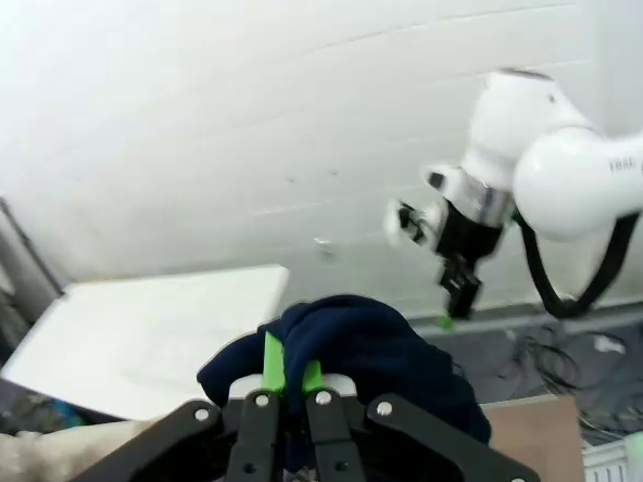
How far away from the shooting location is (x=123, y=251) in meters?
1.937

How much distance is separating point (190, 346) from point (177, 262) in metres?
0.987

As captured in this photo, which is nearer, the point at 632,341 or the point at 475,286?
the point at 475,286

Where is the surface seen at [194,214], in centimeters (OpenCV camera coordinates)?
(-56.6, -12.1, 170.2)

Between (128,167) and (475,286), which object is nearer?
(475,286)

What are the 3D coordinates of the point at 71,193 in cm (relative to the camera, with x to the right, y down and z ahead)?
(-130.3, -25.2, 175.9)

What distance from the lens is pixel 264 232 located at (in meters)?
1.708

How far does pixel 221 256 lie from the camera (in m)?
1.837

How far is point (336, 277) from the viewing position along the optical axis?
1.804 metres

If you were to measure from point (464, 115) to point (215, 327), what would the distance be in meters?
1.060

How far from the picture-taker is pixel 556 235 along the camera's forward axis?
30.3cm

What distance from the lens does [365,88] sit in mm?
1266

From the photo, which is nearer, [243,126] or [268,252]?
[243,126]

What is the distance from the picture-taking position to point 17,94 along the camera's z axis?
1440 mm

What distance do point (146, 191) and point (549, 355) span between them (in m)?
2.001

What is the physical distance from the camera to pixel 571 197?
27.2 cm

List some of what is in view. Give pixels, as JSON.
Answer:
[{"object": "bunched navy fabric", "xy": [347, 331]}]

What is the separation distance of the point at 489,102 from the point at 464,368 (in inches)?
61.64
